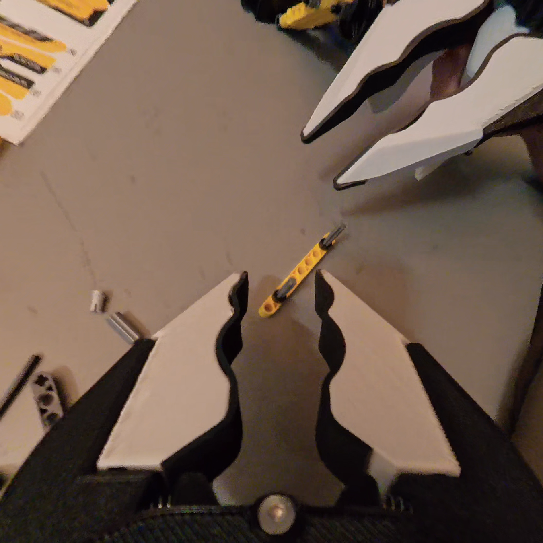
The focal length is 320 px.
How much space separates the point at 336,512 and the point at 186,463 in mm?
30

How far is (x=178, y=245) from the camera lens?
0.598 ft

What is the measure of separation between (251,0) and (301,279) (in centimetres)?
22.9

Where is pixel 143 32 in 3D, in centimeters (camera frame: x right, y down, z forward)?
(-8.4, -15.4, 23.8)

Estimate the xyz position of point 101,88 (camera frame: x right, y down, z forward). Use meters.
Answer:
(-0.100, -0.105, 0.210)

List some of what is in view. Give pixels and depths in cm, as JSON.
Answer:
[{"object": "thin yellow strip", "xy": [295, 276], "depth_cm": 18.8}, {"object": "grey table", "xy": [188, 173], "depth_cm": 20.4}]

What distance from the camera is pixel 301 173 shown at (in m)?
0.232

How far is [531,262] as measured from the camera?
0.899ft

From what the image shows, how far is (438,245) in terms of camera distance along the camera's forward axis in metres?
0.247

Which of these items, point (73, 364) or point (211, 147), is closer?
point (73, 364)

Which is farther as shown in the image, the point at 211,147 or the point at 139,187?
the point at 211,147

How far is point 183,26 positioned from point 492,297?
300 millimetres

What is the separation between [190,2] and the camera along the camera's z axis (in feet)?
0.872

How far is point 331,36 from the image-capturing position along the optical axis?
308 millimetres

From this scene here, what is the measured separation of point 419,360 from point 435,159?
4.42 inches

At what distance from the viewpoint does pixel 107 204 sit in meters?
0.180

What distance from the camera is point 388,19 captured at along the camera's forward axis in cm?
15.8

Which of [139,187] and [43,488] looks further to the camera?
[139,187]
